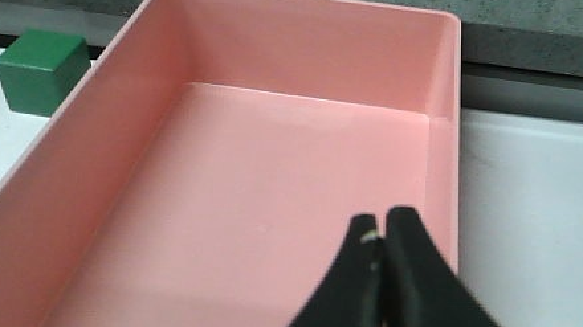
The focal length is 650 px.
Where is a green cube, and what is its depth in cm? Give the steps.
Location: (40, 68)
Opposite edges: (9, 105), (64, 35)
Size in the image = sqrt((64 - 9)^2 + (105 - 35)^2) = 89 px
Real size ≈ 6.9 cm
Distance from the camera = focal length * real size / size in the image = 650 * 6.9 / 89 = 50.4 cm
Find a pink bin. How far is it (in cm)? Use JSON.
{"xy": [166, 227], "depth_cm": 44.2}
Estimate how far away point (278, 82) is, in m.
0.563
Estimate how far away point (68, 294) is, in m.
0.396
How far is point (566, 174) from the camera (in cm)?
52.9
